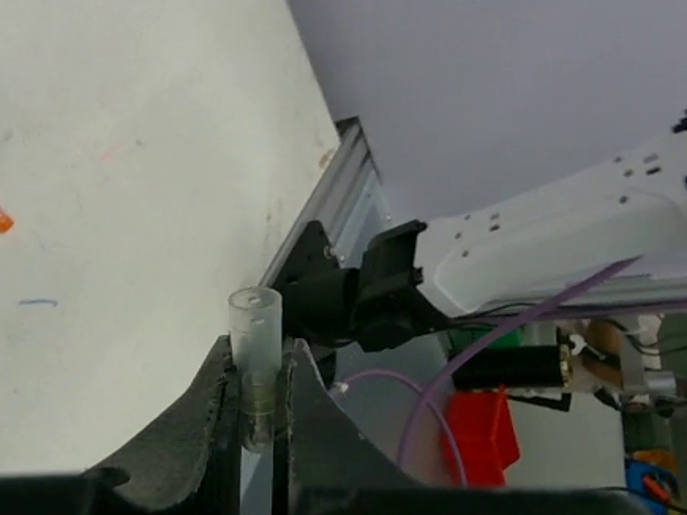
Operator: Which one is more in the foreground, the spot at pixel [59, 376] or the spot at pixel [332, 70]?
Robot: The spot at pixel [59, 376].
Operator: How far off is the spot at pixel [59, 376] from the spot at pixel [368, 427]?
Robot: Roughly 41.7 cm.
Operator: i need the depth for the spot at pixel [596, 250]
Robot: Roughly 37.5 cm.
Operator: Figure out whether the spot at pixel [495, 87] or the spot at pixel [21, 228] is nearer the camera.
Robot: The spot at pixel [21, 228].
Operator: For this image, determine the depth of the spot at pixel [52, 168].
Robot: Roughly 34.5 cm.
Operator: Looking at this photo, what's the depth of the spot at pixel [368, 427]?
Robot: Roughly 68.8 cm.
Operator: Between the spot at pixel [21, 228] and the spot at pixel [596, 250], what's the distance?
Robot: Roughly 32.9 cm.
